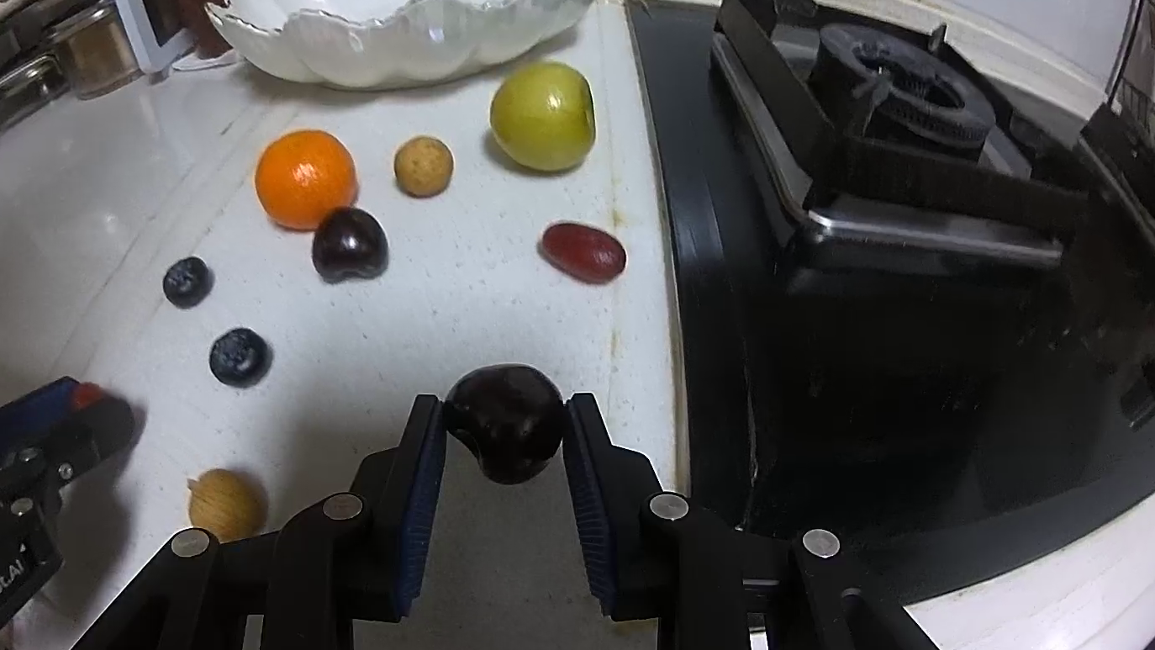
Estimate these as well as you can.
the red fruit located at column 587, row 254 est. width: 0.019 meters.
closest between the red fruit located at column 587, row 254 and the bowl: The red fruit.
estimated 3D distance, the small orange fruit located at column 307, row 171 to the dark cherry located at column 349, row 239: 0.041 meters.
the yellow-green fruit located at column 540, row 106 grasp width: 0.044 meters.
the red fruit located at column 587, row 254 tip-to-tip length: 0.033 meters.
